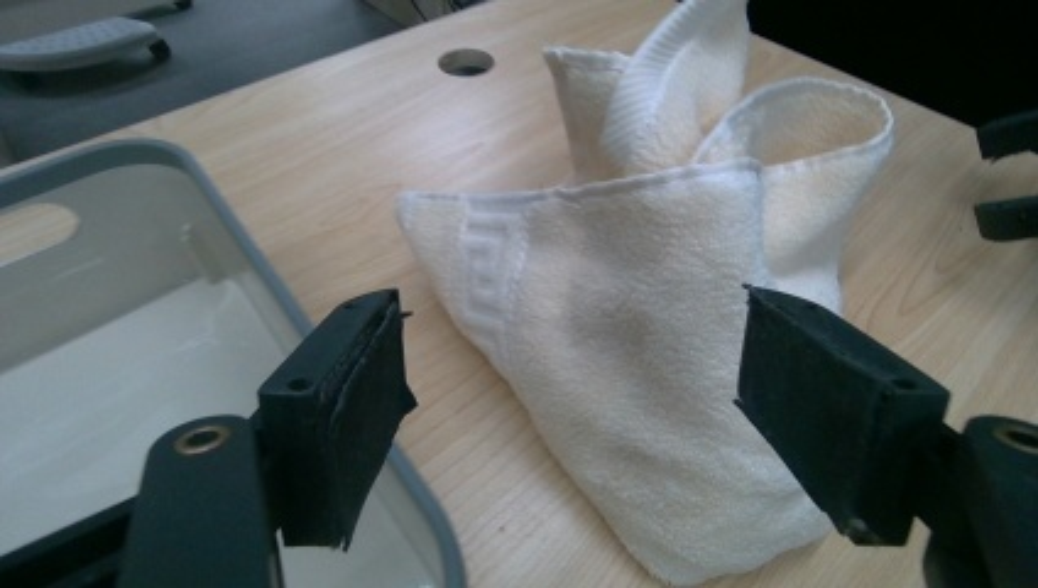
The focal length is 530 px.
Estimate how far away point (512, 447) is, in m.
0.25
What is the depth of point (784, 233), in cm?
24.3
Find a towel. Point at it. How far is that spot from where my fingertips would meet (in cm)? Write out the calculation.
Where the fingertips would meet: pixel (564, 329), depth: about 11.4 cm
Towel: pixel (588, 273), depth: about 21.7 cm
Forward = object depth - fingertip depth = 21.7 - 11.4 = 10.3 cm
Right of the fingertips: about 1.9 cm
Down from the fingertips: about -1.6 cm
Total distance = sqrt(forward^2 + right^2 + down^2) = sqrt(10.3^2 + 1.9^2 + (-1.6)^2) = 10.6 cm
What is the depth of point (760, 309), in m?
0.10
